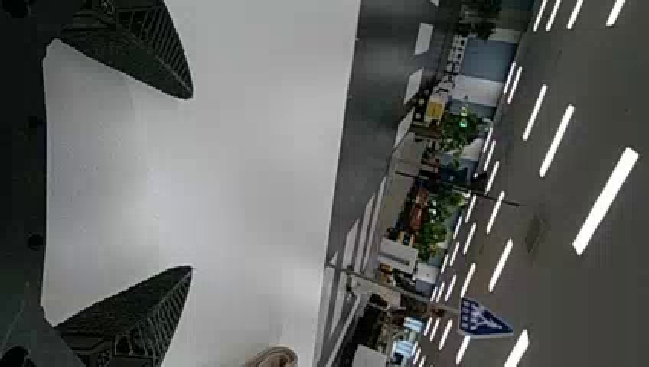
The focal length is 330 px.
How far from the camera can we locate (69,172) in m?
0.15

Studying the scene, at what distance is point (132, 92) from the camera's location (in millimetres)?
169

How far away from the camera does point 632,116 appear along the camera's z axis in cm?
344.5

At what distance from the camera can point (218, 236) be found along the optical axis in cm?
27.9

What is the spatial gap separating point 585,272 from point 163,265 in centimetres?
437.3

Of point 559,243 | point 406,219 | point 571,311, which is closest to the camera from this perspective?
point 571,311

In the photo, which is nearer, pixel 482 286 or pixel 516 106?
pixel 482 286

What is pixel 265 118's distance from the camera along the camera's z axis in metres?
0.30

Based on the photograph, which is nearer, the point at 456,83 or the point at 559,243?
the point at 559,243

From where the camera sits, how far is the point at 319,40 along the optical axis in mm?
357

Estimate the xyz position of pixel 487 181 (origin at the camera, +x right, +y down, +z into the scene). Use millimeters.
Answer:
(4562, -26, 9253)

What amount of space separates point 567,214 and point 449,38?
7294 millimetres

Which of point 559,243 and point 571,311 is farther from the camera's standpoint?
point 559,243

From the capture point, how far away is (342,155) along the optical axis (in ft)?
11.14

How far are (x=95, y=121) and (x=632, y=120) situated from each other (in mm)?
4704

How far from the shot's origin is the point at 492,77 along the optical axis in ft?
34.57

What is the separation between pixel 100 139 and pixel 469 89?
39.384ft

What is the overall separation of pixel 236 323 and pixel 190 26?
29.8cm

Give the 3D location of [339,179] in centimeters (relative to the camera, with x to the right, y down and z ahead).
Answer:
(15.4, -2.6, 355.5)

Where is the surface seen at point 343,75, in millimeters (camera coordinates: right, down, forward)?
(26, -149, 462)

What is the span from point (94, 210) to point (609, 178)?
14.670 ft

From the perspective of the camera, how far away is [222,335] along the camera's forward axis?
338 mm

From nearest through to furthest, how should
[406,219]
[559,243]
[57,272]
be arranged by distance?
[57,272] → [559,243] → [406,219]
